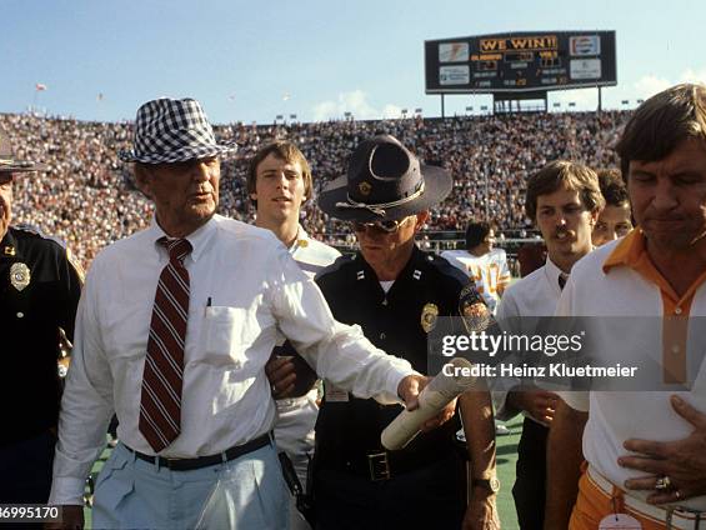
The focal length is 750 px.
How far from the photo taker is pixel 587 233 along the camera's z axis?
3.63 meters

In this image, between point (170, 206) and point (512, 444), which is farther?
point (512, 444)

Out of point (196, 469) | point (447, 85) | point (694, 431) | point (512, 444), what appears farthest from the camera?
point (447, 85)

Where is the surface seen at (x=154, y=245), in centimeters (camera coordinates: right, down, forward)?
(-74, -7, 279)

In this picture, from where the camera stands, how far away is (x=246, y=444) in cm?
265

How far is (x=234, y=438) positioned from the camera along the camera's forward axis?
261 centimetres

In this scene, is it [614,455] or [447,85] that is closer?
[614,455]

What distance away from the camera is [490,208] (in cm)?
4138

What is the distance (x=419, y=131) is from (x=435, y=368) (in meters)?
48.3

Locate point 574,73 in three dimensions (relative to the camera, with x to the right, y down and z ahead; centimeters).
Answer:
(1358, -1177, 4580)

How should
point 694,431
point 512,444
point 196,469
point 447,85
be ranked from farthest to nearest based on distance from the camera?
point 447,85 > point 512,444 > point 196,469 > point 694,431

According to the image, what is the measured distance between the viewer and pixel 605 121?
157 feet

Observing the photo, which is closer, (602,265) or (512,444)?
(602,265)

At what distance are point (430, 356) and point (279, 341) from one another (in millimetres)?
606

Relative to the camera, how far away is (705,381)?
204 centimetres

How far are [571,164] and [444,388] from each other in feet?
6.25

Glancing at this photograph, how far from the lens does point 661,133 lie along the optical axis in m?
2.04

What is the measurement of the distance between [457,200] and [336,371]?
41.0m

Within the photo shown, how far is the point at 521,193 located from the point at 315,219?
39.0ft

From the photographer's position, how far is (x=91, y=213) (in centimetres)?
3986

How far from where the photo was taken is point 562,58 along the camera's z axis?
45.8m

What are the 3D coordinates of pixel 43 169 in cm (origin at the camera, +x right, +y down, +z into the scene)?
(-142, -44, 343)

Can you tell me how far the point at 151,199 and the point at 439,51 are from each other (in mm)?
46274
